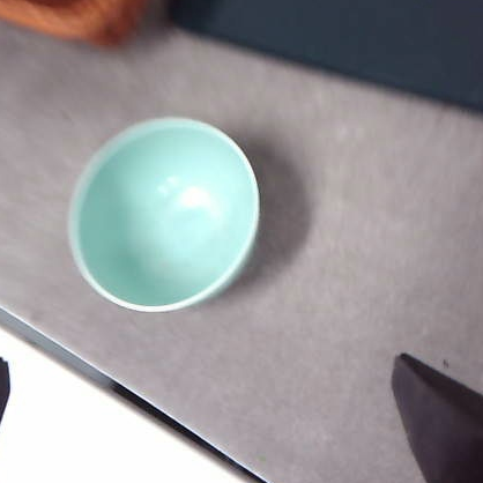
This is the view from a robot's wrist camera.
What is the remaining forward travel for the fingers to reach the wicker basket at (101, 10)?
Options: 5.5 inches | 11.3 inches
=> 11.3 inches
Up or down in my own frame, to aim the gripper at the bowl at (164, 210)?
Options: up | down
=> down
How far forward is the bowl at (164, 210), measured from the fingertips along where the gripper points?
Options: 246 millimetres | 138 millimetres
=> 246 millimetres
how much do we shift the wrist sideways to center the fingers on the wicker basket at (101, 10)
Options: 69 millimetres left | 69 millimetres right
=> 69 millimetres left
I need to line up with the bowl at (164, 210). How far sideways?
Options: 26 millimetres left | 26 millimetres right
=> 26 millimetres left
